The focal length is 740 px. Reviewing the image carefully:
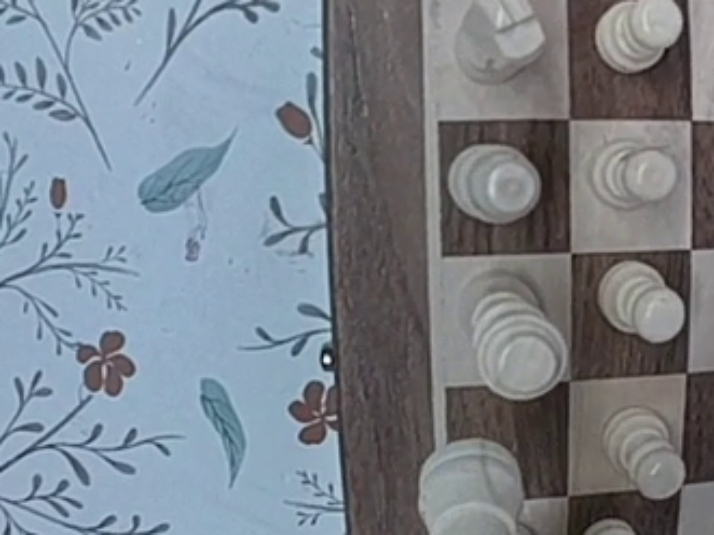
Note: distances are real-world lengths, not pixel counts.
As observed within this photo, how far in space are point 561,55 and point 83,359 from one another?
0.497ft

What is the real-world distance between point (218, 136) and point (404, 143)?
0.179ft

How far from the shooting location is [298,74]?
18.6 centimetres

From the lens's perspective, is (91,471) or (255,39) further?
(91,471)

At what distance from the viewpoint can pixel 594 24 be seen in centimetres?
15.5

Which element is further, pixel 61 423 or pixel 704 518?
pixel 61 423

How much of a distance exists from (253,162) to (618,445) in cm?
11.5

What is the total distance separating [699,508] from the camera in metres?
0.169

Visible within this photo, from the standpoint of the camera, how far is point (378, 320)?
0.553 feet

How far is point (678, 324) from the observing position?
13.7cm

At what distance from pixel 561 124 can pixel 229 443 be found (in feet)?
0.404

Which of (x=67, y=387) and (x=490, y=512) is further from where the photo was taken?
(x=67, y=387)

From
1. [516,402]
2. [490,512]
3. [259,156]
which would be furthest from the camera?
[259,156]

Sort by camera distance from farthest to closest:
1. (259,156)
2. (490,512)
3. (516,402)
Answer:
(259,156) > (516,402) > (490,512)

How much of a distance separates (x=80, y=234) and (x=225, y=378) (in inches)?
2.23

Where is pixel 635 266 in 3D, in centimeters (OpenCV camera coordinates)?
(6.2, 0.0, 15.7)

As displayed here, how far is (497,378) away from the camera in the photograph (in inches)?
4.75

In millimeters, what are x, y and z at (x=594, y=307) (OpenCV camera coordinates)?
(55, 9, 164)

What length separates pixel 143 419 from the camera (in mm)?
202

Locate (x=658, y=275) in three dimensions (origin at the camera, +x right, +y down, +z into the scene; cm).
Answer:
(6.7, 0.2, 15.4)

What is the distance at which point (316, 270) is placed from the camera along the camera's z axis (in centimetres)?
19.3

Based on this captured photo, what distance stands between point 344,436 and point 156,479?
6.8 centimetres

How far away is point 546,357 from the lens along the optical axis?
0.388 feet
